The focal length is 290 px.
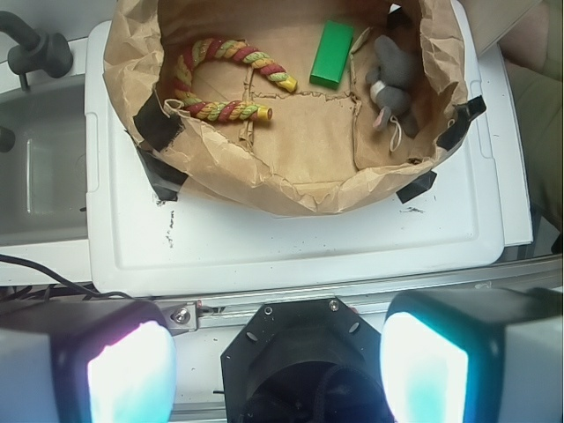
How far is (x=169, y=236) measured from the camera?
0.939ft

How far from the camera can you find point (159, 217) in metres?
0.288

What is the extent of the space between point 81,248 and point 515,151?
47.0 cm

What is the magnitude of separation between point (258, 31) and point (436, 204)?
0.831 ft

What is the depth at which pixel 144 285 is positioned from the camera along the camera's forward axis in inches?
11.16

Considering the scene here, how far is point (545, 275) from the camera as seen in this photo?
0.926 feet

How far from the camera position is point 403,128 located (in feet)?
0.902

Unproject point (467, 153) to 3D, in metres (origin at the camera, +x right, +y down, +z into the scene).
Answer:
(0.206, -0.064, 0.289)

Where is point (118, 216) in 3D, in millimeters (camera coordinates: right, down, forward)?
(-150, 0, 288)

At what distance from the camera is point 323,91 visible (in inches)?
11.43

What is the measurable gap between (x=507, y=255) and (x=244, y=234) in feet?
0.898

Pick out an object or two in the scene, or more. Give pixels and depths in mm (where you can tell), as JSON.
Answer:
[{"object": "white plastic lid", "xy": [291, 242], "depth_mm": 285}, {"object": "bag", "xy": [291, 189]}, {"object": "red-yellow-green twisted rope", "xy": [226, 111]}, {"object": "gray animal", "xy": [394, 75], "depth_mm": 251}, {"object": "green rectangular block", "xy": [330, 55], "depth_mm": 277}]

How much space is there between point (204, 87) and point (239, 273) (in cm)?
18.9

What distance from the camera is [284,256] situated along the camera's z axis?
28.5 cm

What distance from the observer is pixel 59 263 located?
292 mm
